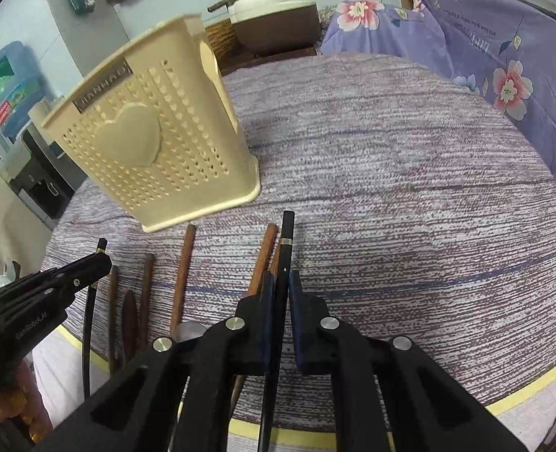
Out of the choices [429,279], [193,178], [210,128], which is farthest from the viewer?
[193,178]

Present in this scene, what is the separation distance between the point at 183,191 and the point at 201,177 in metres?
0.023

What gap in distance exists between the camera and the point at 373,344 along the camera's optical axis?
7.0 centimetres

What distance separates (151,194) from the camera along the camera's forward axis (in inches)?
7.17

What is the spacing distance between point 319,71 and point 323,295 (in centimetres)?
36.9

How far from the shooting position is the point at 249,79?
403 mm

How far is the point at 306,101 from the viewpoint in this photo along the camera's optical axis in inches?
11.06

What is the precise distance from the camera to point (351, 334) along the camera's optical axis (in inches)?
2.76

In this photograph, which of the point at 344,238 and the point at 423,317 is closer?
the point at 423,317

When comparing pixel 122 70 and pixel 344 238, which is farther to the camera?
pixel 344 238

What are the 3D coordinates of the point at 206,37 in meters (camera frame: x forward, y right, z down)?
(0.127, -0.054, -0.139)

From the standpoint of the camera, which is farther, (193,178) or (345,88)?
(345,88)

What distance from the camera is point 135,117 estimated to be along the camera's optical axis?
0.121 m

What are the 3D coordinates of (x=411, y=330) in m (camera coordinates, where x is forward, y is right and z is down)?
(0.109, 0.075, 0.060)

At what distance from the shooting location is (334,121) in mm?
236

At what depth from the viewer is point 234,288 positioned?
0.518ft

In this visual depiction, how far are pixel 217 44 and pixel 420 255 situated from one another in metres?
0.752

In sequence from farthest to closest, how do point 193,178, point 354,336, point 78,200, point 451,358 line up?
point 78,200 → point 193,178 → point 451,358 → point 354,336

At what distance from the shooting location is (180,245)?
0.635 ft

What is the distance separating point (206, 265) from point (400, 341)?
14.8 cm

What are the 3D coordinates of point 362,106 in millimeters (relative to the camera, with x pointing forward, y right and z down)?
(241, 100, -140)

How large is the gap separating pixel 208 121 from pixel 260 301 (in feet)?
0.374

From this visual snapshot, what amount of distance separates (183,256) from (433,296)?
0.184m
